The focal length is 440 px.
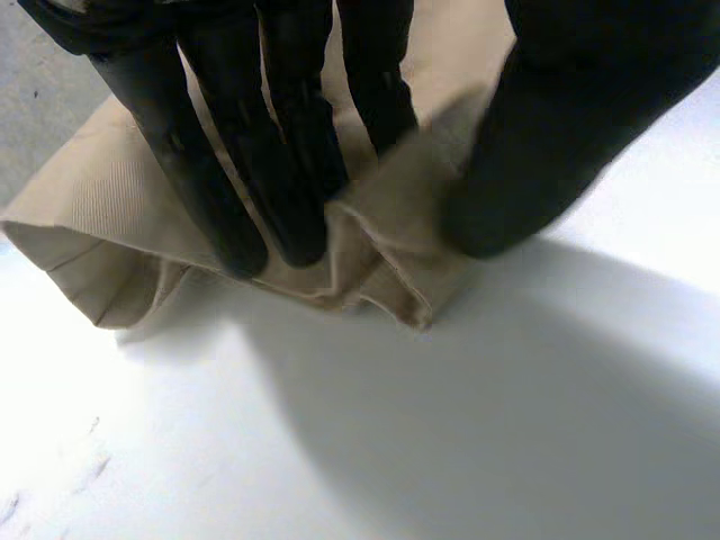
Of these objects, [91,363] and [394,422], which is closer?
[394,422]

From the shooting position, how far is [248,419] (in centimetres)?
12.9

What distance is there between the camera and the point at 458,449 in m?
0.108

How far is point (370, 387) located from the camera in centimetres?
12.5

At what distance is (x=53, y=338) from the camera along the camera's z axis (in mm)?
205

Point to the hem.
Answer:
(101,291)

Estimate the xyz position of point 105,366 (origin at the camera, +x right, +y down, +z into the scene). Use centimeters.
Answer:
(-10.3, 3.7, 17.6)

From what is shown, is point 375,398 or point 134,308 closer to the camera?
point 375,398

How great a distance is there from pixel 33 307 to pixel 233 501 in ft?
0.617

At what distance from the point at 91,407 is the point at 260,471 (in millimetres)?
87

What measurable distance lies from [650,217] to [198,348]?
157 millimetres

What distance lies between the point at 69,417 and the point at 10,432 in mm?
29

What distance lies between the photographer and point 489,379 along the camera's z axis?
11.7cm

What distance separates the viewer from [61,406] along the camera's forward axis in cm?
17.0

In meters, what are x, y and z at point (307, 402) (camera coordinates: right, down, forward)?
(-0.015, 0.037, 0.127)

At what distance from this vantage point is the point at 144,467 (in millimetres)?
131

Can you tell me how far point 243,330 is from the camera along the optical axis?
0.156 m
